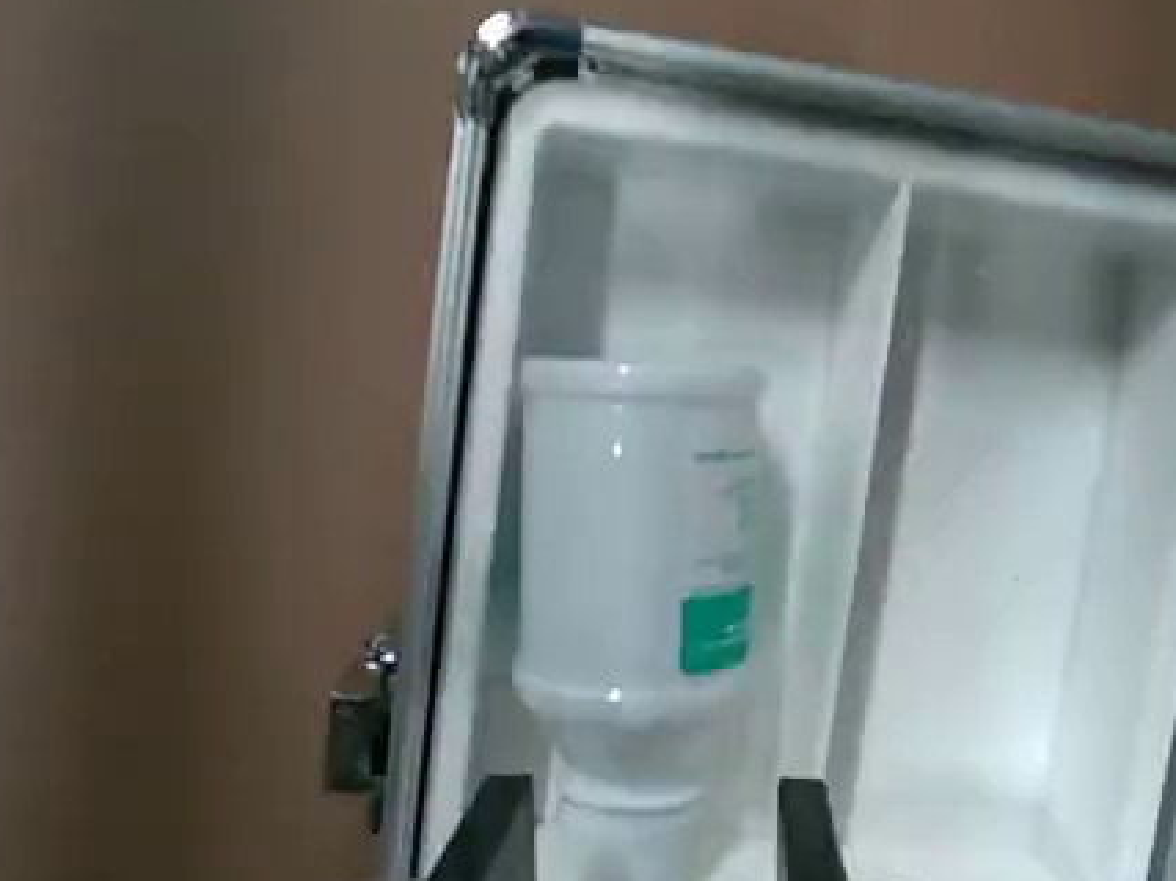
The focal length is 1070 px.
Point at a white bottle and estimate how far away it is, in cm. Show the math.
Position in the image: (640, 455)
Opposite edges: (522, 626), (751, 630)
Size in pixels = sqrt((751 - 522)^2 + (630 - 626)^2) = 229 px
Physical size ≈ 4.1 cm
Depth = focal length * physical size / size in pixels = 1070 * 4.1 / 229 = 19.2 cm
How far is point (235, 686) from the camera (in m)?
0.293
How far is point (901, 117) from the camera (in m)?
0.185
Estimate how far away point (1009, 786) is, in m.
0.239
